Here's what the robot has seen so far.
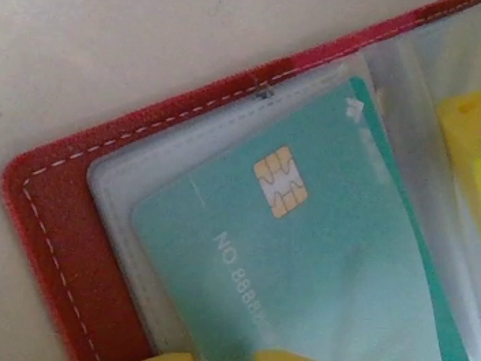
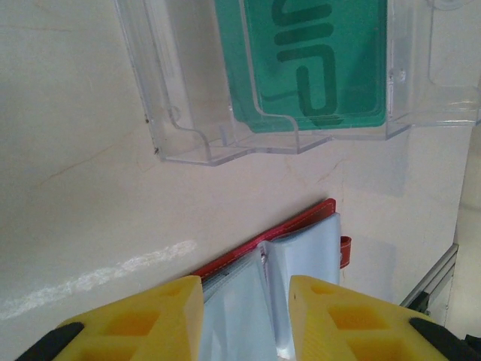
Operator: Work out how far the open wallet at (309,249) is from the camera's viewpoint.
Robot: About 192 mm
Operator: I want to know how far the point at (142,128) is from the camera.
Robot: About 122 mm
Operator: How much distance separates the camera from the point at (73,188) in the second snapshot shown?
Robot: About 109 mm
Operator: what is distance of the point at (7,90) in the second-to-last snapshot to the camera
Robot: About 78 mm
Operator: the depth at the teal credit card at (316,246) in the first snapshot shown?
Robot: About 102 mm
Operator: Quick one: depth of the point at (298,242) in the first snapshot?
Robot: About 100 mm
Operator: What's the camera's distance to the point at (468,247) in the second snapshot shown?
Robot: About 607 mm
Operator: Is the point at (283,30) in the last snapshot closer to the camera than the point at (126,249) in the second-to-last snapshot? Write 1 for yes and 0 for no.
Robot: 0
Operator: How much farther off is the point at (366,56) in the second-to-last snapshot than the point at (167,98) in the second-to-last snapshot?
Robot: About 26 mm
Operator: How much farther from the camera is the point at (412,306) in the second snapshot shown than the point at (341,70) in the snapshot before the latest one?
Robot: 340 mm
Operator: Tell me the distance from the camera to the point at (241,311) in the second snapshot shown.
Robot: About 162 mm
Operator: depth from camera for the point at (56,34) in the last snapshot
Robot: About 97 mm
